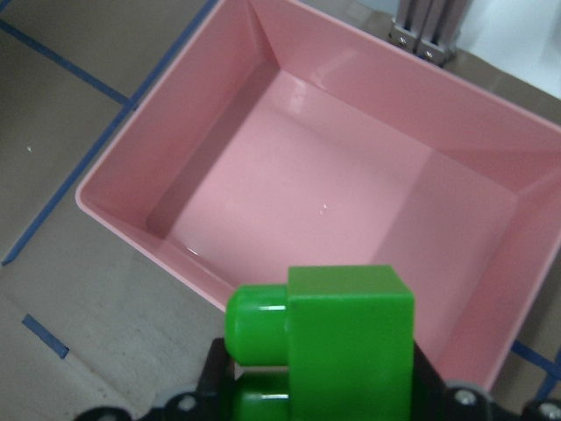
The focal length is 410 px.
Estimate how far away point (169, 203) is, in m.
0.418
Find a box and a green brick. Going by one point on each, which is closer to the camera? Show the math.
Box: pixel (325, 201), depth ≈ 40.3 cm
Green brick: pixel (337, 346), depth ≈ 12.9 cm
Compare the depths: 12.9 < 40.3
Closer to the camera: green brick
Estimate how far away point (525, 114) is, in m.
0.300
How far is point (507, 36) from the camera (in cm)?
51.8
